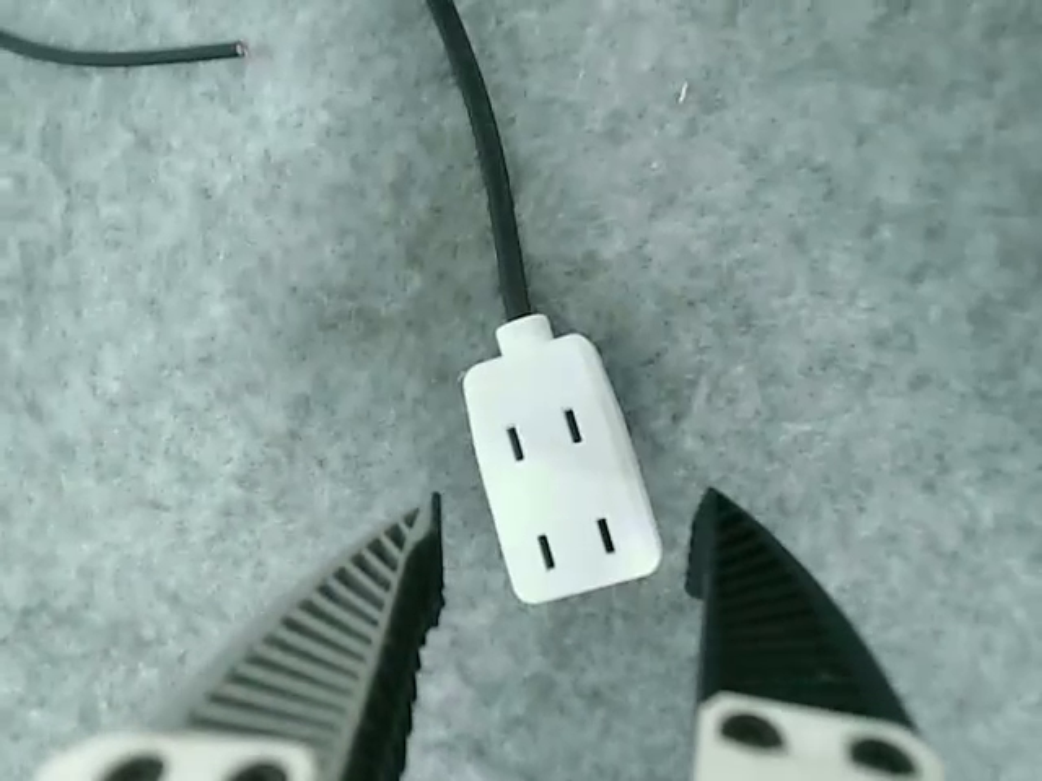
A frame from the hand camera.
Estimate the distance from the camera to the white plug near (x=565, y=492). Use mm.

Approximately 139 millimetres

For my lab report, what is the width of the white plug near (x=565, y=492), in mm?

Approximately 29 millimetres

Need the white plug near (x=565, y=492)'s length. Use mm.

Approximately 55 millimetres

